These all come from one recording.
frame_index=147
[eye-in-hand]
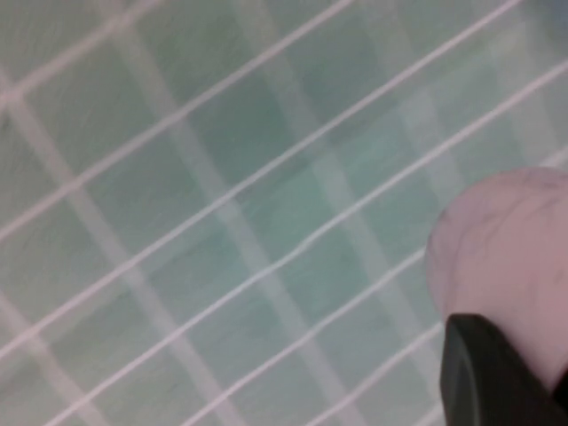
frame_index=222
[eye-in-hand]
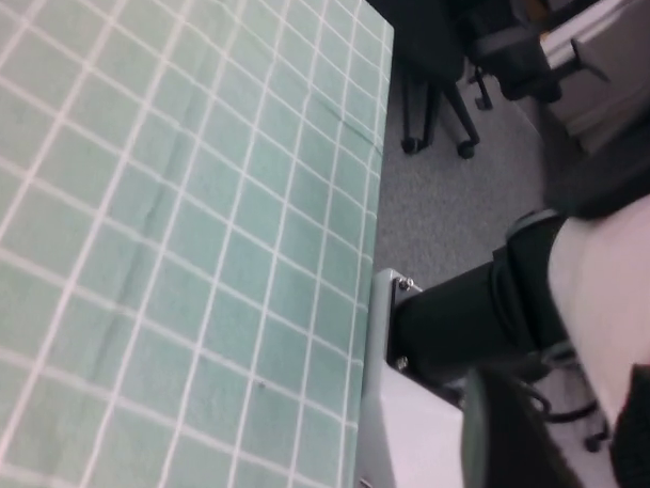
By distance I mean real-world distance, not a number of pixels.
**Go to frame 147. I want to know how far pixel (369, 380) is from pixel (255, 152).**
14.4 centimeters

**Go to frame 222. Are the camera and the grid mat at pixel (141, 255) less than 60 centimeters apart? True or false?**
true

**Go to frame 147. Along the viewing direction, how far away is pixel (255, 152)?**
27.4 centimeters

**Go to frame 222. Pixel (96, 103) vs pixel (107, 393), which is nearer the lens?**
pixel (107, 393)

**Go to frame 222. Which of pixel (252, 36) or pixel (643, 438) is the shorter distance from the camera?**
pixel (643, 438)

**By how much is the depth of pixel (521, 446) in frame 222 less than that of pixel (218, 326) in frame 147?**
20.3 centimeters

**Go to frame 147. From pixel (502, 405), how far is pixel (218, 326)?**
22.2 centimeters

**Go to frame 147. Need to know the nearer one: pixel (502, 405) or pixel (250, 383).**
pixel (502, 405)

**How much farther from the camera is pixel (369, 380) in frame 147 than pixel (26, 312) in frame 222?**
5.5 centimeters

